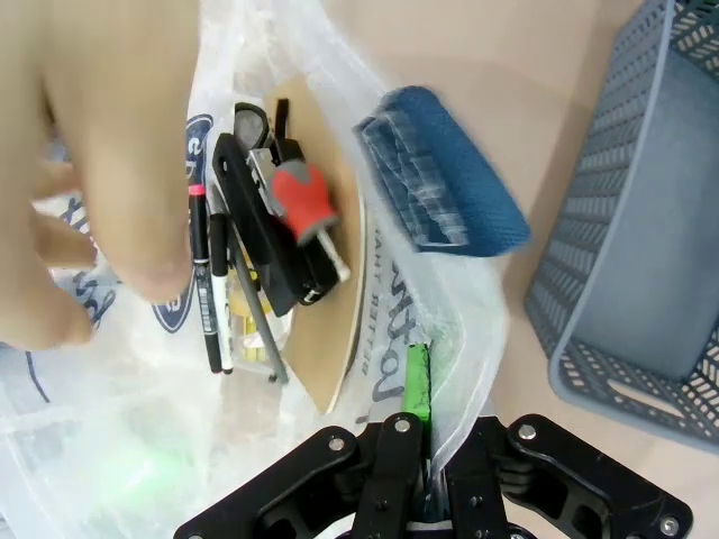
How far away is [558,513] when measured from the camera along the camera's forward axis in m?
0.08

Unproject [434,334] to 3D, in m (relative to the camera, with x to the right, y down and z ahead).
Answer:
(0.027, 0.017, 0.133)

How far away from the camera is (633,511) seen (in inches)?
2.37

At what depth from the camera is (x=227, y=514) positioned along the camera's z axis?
0.07 metres

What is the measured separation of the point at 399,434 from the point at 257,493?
0.04 meters

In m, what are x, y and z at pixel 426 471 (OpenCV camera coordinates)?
(0.018, 0.048, 0.095)

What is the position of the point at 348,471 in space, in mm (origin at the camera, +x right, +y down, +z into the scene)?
(-1, 45, 91)

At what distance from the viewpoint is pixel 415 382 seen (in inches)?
4.84

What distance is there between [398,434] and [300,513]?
32 millimetres

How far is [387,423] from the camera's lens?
0.338 feet

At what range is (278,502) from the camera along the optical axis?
0.254ft

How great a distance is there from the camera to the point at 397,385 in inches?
5.80

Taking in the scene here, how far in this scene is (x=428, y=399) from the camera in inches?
4.58

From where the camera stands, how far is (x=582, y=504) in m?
0.07
